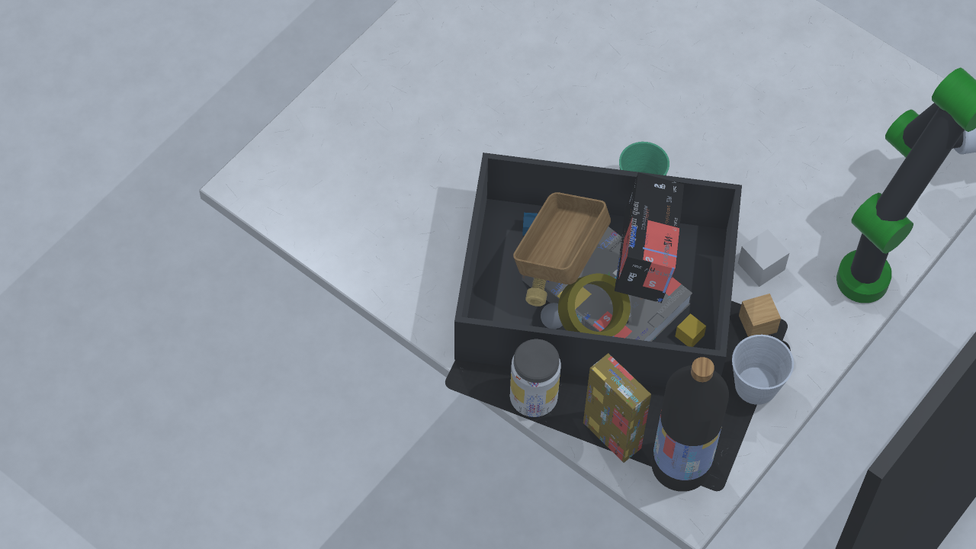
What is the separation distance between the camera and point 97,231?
4.307 metres

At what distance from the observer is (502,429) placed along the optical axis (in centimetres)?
409.3

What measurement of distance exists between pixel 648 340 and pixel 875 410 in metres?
1.119

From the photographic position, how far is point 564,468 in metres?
4.052

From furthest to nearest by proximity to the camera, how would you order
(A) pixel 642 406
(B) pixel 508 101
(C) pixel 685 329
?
1. (B) pixel 508 101
2. (C) pixel 685 329
3. (A) pixel 642 406

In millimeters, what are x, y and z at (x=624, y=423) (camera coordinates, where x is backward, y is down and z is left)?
(-2968, 213, -195)

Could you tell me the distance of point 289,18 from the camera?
180.70 inches

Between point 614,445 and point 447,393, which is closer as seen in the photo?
point 614,445

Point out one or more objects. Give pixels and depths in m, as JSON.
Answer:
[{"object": "block", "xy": [690, 331], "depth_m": 3.138}]

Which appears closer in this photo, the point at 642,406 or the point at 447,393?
the point at 642,406

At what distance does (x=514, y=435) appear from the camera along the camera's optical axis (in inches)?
160.87

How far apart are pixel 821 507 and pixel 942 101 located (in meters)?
1.310

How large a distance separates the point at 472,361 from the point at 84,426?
1227 millimetres

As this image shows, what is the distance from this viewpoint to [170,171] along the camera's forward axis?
438.4 cm

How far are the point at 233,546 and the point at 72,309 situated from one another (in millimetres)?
627

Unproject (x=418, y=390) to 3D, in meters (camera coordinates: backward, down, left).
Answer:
(-4.133, 0.232, 0.139)

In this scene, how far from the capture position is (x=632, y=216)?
121.60 inches

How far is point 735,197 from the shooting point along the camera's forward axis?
315.8 centimetres
